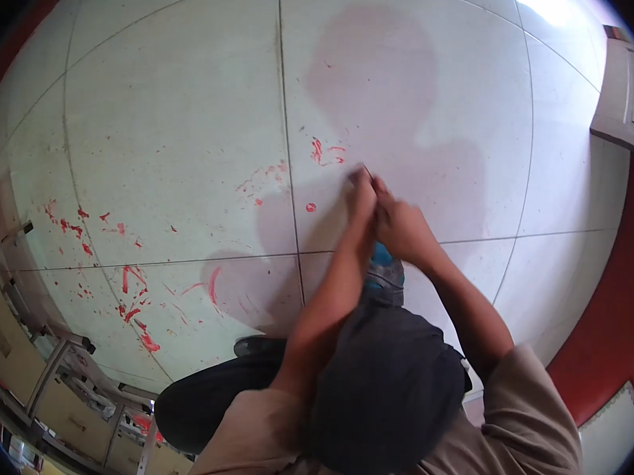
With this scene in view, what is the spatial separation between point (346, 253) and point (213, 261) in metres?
0.323

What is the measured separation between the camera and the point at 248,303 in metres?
0.573

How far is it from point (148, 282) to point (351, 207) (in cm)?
56.1

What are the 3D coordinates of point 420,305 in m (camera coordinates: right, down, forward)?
(0.282, 0.184, 0.602)

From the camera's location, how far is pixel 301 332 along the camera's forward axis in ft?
1.101

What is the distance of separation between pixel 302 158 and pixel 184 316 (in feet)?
1.757

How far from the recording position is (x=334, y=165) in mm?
437

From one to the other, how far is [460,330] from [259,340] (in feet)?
1.705

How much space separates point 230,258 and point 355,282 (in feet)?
0.979

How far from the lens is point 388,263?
48.4 cm

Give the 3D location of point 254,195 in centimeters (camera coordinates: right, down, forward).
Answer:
(-12.0, -8.1, 45.6)

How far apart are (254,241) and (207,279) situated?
16.9 cm

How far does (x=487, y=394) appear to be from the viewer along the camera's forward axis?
218 millimetres

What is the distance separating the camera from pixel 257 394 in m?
0.265

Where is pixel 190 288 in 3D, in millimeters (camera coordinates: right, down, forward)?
(-323, 126, 550)

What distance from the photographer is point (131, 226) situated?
0.469 m

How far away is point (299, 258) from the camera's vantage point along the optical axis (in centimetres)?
52.0

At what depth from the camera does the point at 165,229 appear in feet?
1.553
